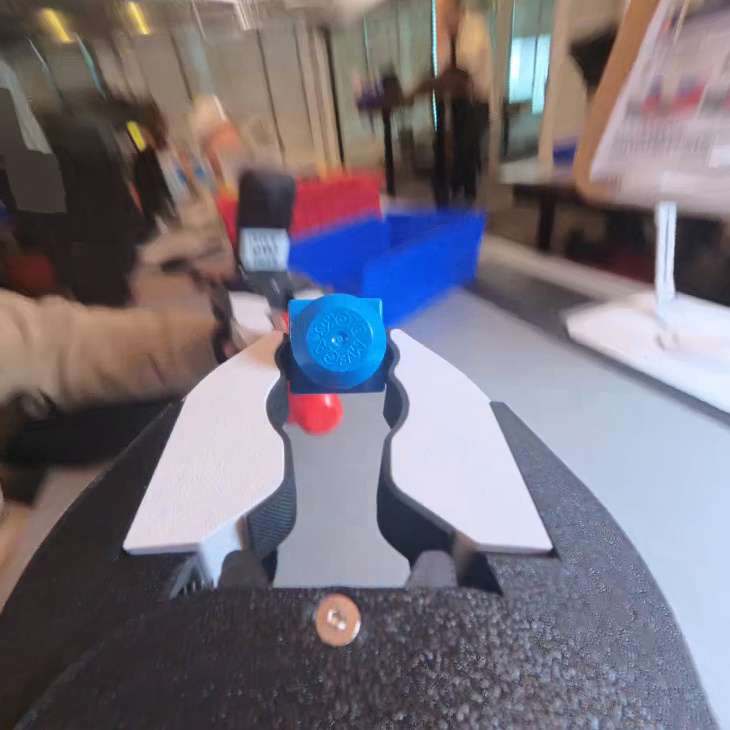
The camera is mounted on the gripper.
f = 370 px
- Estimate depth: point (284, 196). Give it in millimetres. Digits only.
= 284
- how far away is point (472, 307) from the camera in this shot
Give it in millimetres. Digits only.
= 546
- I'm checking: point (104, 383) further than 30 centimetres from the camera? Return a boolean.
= True
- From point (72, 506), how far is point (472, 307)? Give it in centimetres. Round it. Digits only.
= 53
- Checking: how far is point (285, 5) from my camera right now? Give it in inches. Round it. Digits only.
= 173
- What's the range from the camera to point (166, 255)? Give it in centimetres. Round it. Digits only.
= 87
